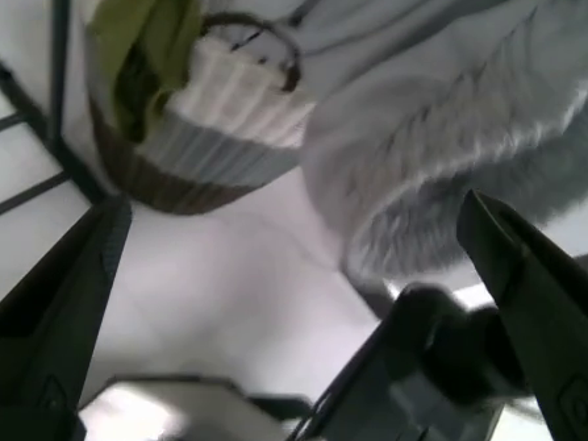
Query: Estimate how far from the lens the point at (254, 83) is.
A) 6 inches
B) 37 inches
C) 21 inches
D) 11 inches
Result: C) 21 inches
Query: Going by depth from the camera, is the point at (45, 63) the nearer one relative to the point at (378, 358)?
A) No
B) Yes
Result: A) No
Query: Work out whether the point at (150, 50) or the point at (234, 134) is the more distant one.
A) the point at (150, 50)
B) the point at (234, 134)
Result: B) the point at (234, 134)
